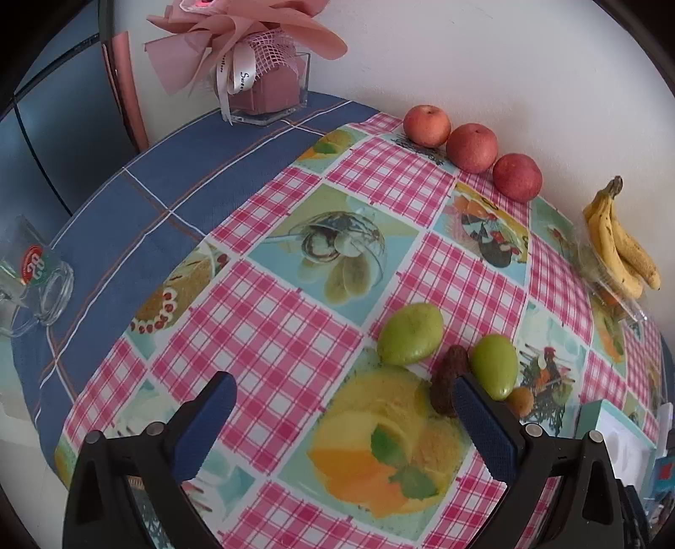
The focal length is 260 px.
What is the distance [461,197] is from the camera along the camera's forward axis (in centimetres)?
25.5

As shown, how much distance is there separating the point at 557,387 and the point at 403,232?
0.716 feet

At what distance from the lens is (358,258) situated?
214 millimetres

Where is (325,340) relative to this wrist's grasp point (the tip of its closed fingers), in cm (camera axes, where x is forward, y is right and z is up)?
(5.0, -1.1, 0.5)

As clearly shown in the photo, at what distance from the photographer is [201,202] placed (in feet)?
0.760

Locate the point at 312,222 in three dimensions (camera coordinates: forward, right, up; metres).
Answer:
(0.228, -0.027, 0.068)

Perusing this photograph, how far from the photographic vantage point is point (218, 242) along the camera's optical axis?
0.688 feet

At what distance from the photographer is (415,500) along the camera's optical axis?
0.132 meters

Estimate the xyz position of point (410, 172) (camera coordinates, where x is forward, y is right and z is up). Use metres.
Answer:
(0.263, 0.077, 0.141)

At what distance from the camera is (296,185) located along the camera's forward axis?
0.816 ft

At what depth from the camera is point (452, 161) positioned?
0.306m

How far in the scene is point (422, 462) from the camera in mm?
146

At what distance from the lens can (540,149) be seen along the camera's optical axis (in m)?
0.266

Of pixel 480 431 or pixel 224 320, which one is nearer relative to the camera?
pixel 480 431

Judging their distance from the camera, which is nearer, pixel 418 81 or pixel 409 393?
pixel 409 393

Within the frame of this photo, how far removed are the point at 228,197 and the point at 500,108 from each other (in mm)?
407

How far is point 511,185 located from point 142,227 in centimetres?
45.1

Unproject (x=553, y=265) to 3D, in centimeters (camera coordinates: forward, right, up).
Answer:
(23.6, 25.8, 3.8)

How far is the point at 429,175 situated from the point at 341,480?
0.307 meters

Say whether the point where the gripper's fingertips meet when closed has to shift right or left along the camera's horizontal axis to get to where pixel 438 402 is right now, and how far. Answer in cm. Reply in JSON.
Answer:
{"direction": "right", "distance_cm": 6.2}

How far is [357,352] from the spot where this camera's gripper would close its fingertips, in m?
0.050

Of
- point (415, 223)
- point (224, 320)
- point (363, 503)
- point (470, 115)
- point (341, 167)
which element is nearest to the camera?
point (363, 503)

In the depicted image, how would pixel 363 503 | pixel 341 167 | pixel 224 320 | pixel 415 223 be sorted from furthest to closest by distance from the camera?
pixel 341 167
pixel 415 223
pixel 224 320
pixel 363 503

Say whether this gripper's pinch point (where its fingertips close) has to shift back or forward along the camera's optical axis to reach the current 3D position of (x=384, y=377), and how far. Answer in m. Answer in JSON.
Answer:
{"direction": "forward", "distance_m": 0.042}

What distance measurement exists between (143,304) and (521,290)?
350 millimetres

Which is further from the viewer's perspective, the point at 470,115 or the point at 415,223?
the point at 470,115

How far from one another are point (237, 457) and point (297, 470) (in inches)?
1.60
